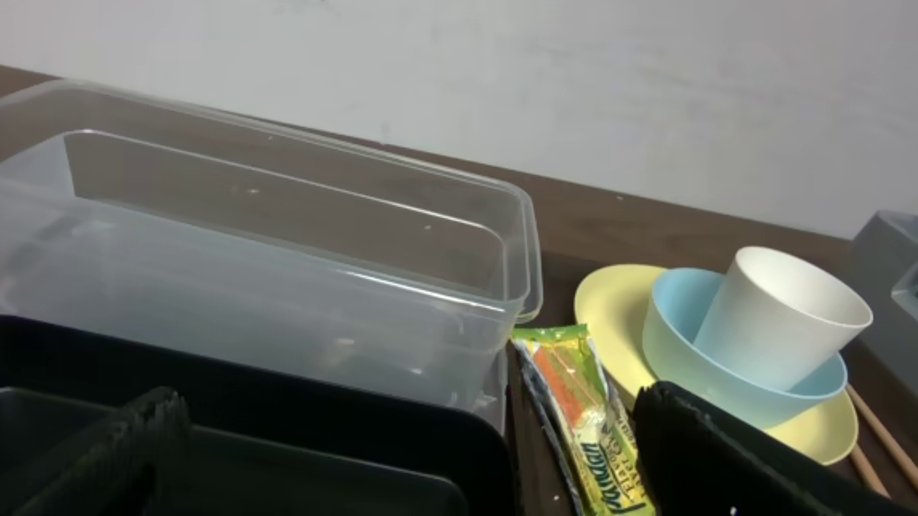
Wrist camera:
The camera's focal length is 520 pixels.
shift to point the gripper at the chopstick seen at (865, 412): 31 cm to the right; 20 cm down
the cup left-right offset from the fingertips: 21 cm to the right
TCP to the chopstick seen at (865, 412) along tool axis: 19 cm
